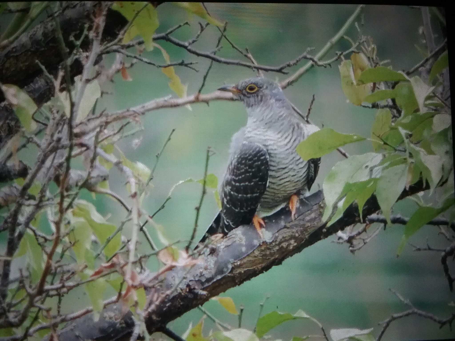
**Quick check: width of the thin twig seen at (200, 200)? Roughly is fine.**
4 mm

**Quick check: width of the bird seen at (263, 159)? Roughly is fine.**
107 mm

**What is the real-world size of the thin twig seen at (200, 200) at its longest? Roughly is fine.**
117 mm

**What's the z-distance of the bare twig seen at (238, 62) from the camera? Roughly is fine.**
783 mm

